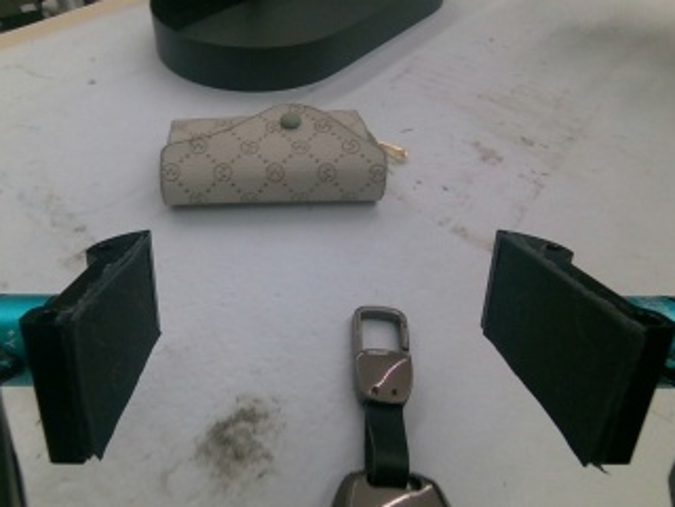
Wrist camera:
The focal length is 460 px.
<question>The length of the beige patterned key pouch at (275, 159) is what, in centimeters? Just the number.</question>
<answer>11.1</answer>
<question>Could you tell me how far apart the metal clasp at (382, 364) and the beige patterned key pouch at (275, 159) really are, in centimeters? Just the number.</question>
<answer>10.7</answer>
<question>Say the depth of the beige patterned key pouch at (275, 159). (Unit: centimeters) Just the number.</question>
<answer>21.8</answer>
